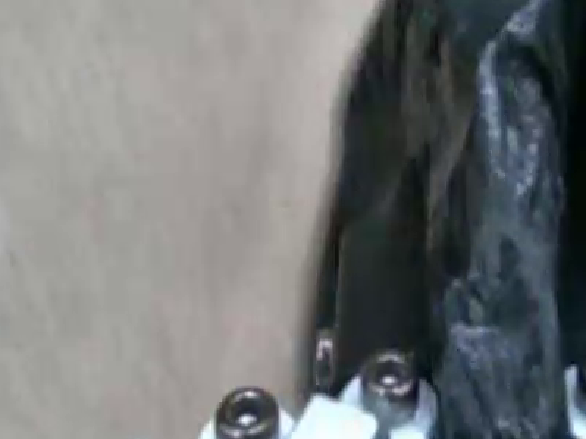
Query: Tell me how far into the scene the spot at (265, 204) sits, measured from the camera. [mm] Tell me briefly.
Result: 391 millimetres.
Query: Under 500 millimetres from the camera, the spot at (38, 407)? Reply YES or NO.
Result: YES
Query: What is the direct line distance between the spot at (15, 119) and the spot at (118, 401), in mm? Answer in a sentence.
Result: I get 123 millimetres.
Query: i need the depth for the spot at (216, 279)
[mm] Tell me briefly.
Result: Around 376 millimetres.
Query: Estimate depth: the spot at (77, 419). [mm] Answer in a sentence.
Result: I'd say 354 millimetres.
